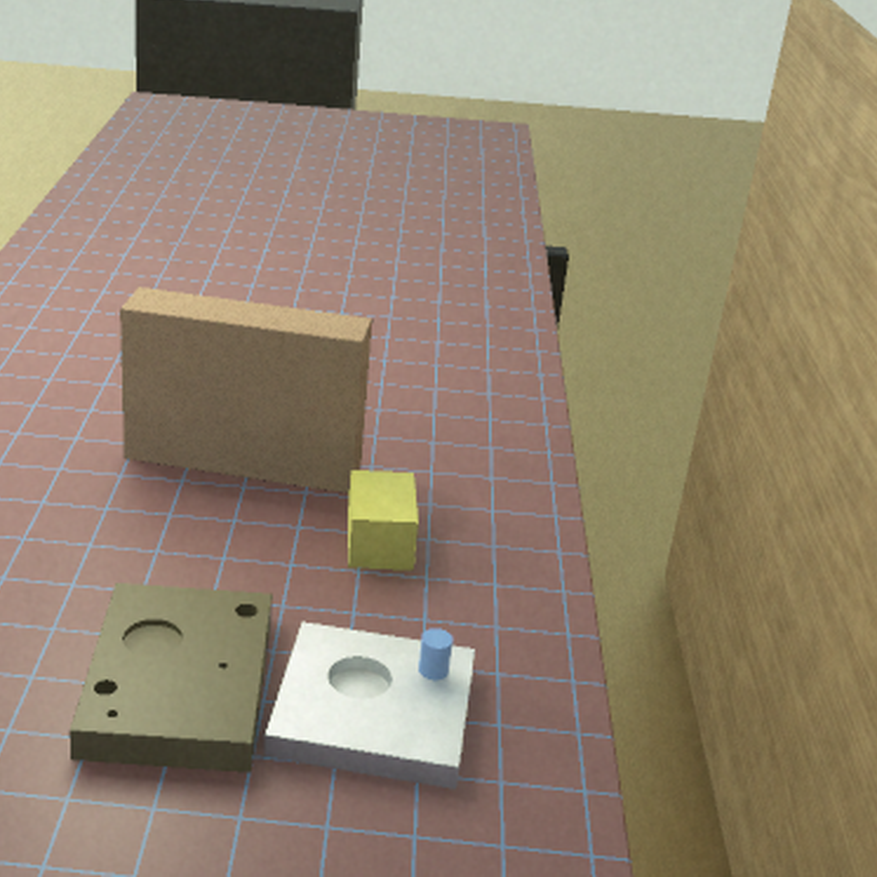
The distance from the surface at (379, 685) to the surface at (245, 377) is 0.29m.
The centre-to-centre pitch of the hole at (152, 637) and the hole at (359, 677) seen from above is 0.14m.
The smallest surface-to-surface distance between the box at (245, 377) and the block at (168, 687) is 0.18m.
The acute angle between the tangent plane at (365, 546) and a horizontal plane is 90 deg.
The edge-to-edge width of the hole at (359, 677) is 0.04m.
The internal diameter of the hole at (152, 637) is 0.04m.
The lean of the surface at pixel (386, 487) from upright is 90 deg.
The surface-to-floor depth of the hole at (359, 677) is 0.01m.
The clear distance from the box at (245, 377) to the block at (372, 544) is 0.03m.
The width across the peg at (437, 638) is 0.02m.
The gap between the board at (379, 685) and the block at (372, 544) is 0.10m.
